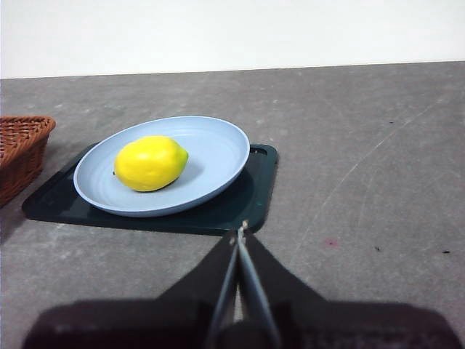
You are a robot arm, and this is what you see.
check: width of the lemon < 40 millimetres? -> no
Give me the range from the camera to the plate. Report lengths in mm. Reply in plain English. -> The plate appears at a camera distance of 420 millimetres.
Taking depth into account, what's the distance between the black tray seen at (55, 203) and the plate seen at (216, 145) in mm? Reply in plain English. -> The distance from the black tray seen at (55, 203) to the plate seen at (216, 145) is 196 millimetres.
